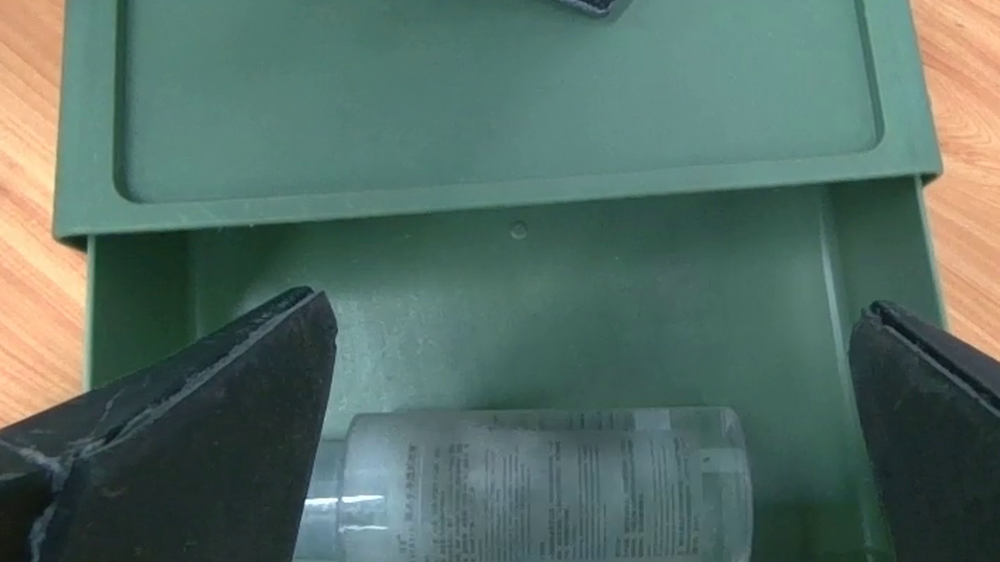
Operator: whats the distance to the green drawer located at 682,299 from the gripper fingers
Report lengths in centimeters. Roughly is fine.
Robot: 11 centimeters
